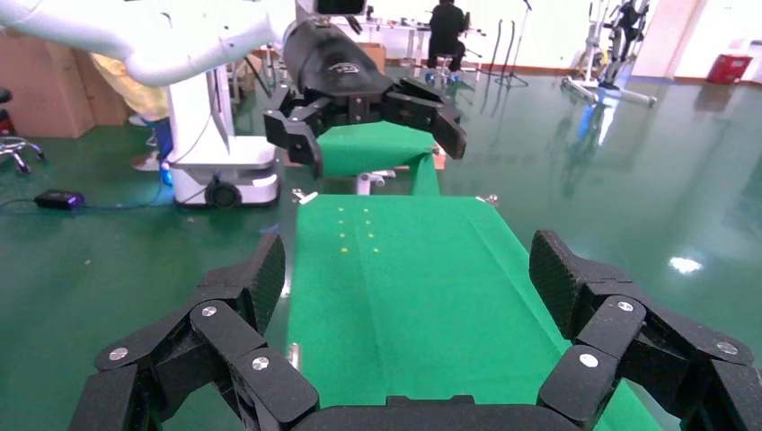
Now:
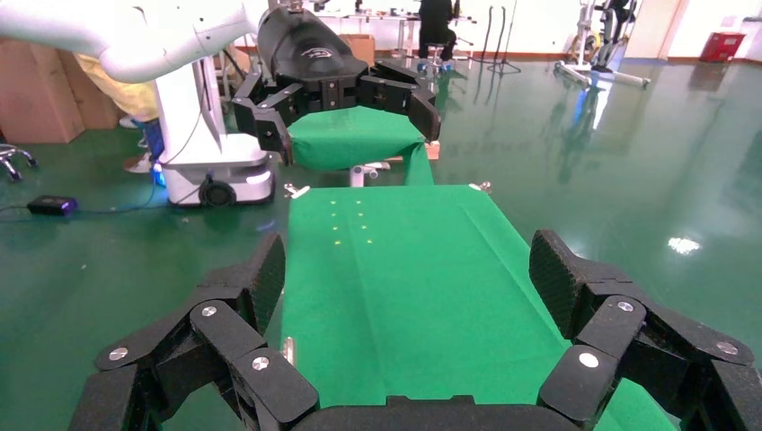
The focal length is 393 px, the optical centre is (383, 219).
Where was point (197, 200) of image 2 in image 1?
[203, 200]
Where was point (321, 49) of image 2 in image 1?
[348, 64]
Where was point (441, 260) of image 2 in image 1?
[446, 271]
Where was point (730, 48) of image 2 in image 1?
[737, 70]
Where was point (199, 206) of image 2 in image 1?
[204, 206]
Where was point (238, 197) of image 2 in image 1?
[244, 199]
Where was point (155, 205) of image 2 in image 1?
[161, 203]
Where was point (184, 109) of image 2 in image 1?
[195, 110]
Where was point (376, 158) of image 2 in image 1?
[385, 166]
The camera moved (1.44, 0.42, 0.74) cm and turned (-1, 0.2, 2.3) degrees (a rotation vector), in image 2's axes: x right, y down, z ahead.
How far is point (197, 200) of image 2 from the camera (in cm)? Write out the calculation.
Same point in image 1: (203, 200)
Lens distortion: small
Without the rotation = (203, 200) rotated by (1, -0.2, -2.3) degrees = (200, 200)
Disparity in x = 200 - 197 = 3 px, too small to triangulate
Depth by eye ≈ 199.1 cm
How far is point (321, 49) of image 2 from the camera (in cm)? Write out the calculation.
Same point in image 1: (348, 64)
Lens distortion: small
Without the rotation = (348, 64) rotated by (1, -0.2, -2.3) degrees = (340, 58)
Disparity in x = 340 - 321 = 19 px
Pixels from centre = 340 - 383 = -43 px
Depth = (focal length · move right - pixels from centre · move ahead) / disparity = (393 · 1.44 - (-43) · 0.74) / 19 = (565.92 - (-31.82)) / 19 = 597.74 / 19 = 31.5 cm
